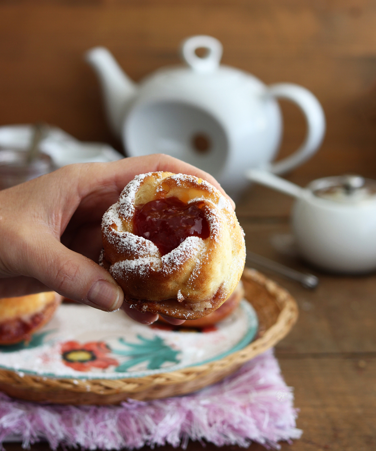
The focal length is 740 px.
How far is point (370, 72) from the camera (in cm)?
78.8
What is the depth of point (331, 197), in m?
0.590
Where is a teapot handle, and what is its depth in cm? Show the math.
Pixel: (311, 121)
Edge pixels: (300, 86), (300, 163)
Apparent span = 163 - 86 = 77 px
Real span ~ 7.0 cm
Distance from the camera = focal length * real span / apparent span = 740 * 7.0 / 77 = 67.3 cm
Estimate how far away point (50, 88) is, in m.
0.784
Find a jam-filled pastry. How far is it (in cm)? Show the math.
Pixel: (173, 245)
Edge pixels: (129, 182), (217, 307)
Apparent span = sqrt((217 - 129)**2 + (307 - 182)**2) = 153 px
Real span ~ 7.9 cm
Distance from the camera = focal length * real span / apparent span = 740 * 7.9 / 153 = 38.2 cm
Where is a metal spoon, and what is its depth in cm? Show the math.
Pixel: (283, 270)
Edge pixels: (247, 255), (317, 284)
Apparent span = sqrt((317 - 247)**2 + (284 - 255)**2) = 76 px
Real span ~ 6.1 cm
Distance from the camera = focal length * real span / apparent span = 740 * 6.1 / 76 = 59.4 cm
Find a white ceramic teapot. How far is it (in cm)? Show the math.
Pixel: (205, 113)
Edge pixels: (102, 88), (321, 140)
Apparent span = sqrt((321 - 102)**2 + (140 - 88)**2) = 225 px
Real span ~ 21.0 cm
Distance from the camera = focal length * real span / apparent span = 740 * 21.0 / 225 = 69.1 cm
